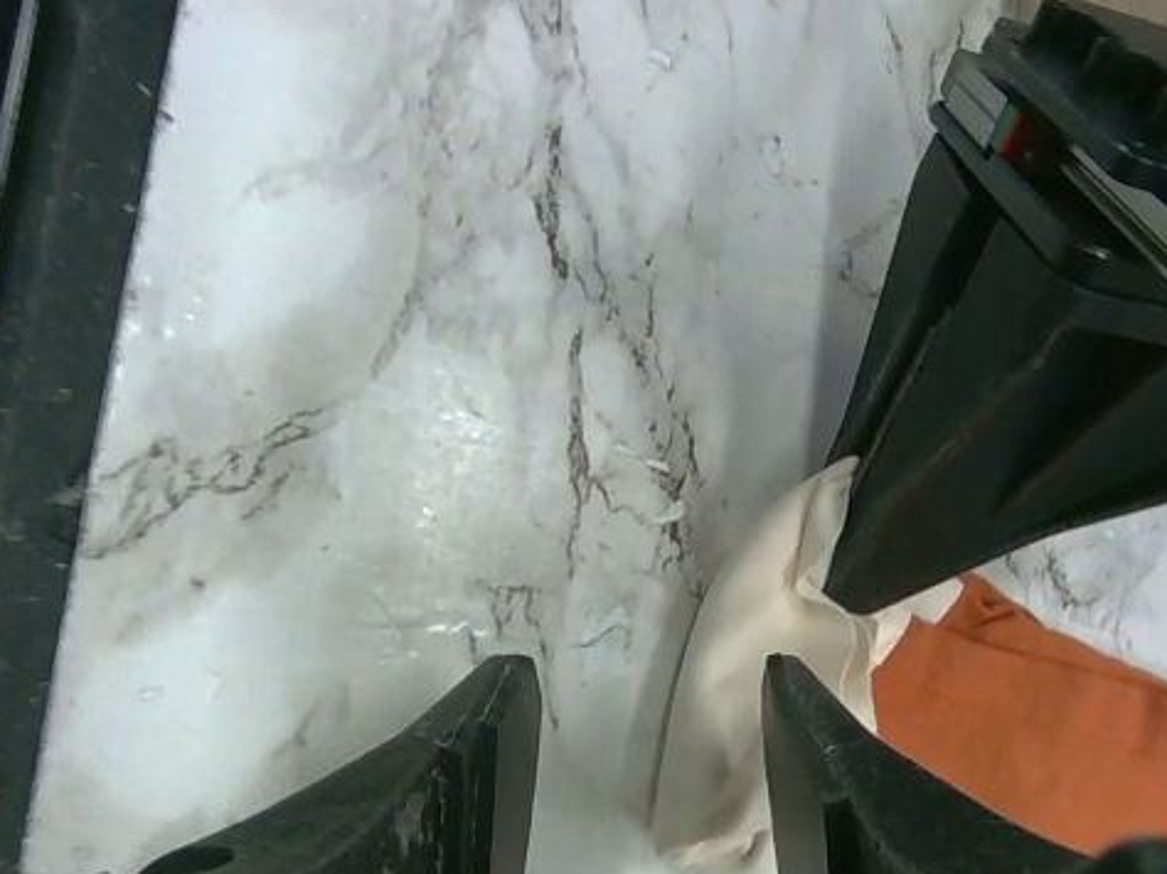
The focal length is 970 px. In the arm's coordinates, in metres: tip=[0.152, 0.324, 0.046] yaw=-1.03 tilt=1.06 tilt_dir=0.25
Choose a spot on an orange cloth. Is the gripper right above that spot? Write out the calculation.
Orange cloth: at (1069, 742)
Spot straight below the gripper: (573, 679)
Error right in the picture ≈ 0.114 m
Error up in the picture ≈ -0.016 m
Picture right, in the arm's axes = (cos(yaw), sin(yaw)) = (cos(-1.03), sin(-1.03)) = (0.515, -0.857)
Picture up, in the arm's axes = (-sin(yaw), cos(yaw)) = (0.857, 0.515)
Move = error right × picture right + error up × picture up = 0.114 × (0.515, -0.857) + (-0.016) × (0.857, 0.515) = (0.045, -0.106) m
Target = tip + move = (0.152, 0.324) + (0.045, -0.106) = (0.197, 0.218) m
Distance to move = √(0.045² + (-0.106)²) = 0.115 m
Lined up (within 0.02 m)? 0.115 ≥ 0.02, so no
